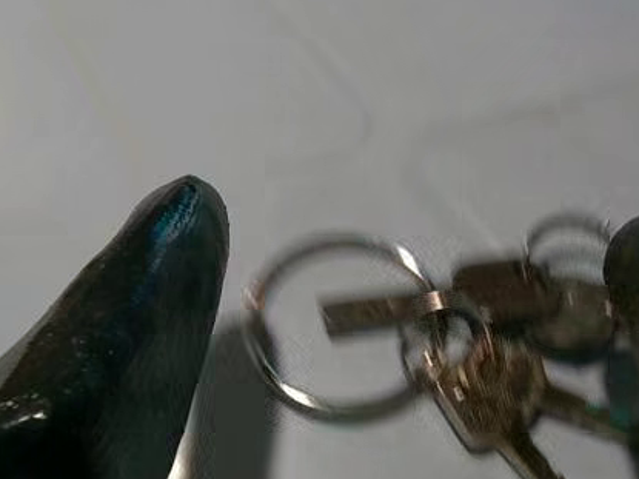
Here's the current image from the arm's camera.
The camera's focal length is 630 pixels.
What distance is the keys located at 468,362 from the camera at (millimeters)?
approx. 117 millimeters

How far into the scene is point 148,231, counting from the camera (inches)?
approx. 3.2 inches

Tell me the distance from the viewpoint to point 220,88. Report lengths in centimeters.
approx. 17.0 centimeters

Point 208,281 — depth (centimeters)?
approx. 9.0 centimeters

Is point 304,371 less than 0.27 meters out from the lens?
yes

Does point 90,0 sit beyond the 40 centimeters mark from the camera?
no

